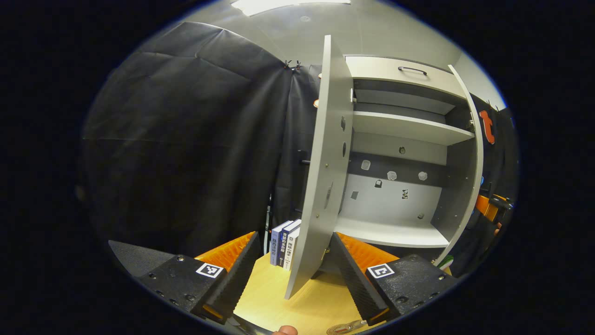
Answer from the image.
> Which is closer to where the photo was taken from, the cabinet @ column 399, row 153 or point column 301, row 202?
The cabinet @ column 399, row 153.
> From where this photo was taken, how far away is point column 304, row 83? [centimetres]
88 centimetres.
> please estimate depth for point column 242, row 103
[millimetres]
605 millimetres.
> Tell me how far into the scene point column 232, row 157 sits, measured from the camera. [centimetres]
61 centimetres.
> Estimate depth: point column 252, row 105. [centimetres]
66 centimetres.
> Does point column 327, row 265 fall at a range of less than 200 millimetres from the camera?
No.
